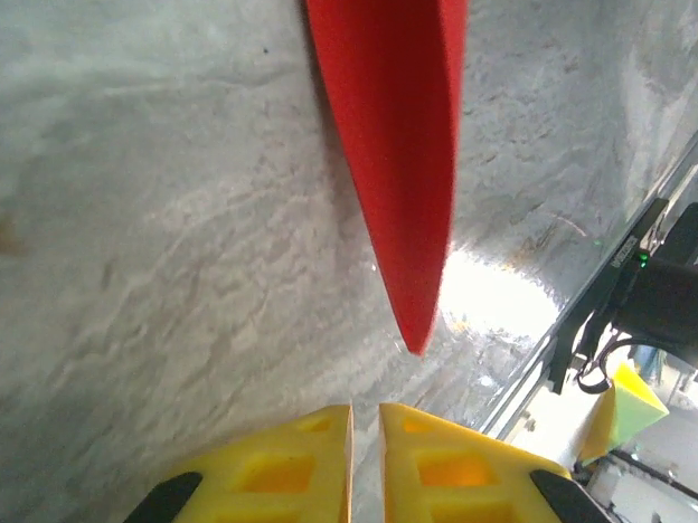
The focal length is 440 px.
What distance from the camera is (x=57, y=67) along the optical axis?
4.4 centimetres

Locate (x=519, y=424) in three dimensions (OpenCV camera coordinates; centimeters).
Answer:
(11.1, 10.6, 28.0)

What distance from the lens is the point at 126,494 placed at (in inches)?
2.73

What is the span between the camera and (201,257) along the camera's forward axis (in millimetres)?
64

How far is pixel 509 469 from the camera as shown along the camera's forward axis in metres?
0.063

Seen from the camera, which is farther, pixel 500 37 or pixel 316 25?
pixel 500 37

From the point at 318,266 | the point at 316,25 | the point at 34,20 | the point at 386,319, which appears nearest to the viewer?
the point at 34,20

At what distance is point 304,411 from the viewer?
9.7 centimetres

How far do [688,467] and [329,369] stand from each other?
2.705 meters

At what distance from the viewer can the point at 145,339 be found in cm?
6.2

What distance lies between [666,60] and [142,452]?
0.938 ft

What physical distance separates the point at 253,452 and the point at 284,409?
2.1cm

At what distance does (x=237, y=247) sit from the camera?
68 millimetres

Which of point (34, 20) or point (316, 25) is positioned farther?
point (316, 25)

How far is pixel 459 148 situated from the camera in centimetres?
10.5

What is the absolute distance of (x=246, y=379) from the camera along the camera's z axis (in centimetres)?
8.0

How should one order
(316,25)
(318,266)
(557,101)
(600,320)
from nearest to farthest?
(316,25), (318,266), (557,101), (600,320)

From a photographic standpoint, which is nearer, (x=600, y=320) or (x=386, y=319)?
(x=386, y=319)

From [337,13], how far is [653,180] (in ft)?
1.185

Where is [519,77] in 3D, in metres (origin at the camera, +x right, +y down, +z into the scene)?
(0.045, -0.049, 0.115)

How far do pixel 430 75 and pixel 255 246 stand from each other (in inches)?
1.56

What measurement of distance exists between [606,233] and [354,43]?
261mm

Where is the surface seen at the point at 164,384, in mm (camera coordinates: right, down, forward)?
(-28, 19, 67)
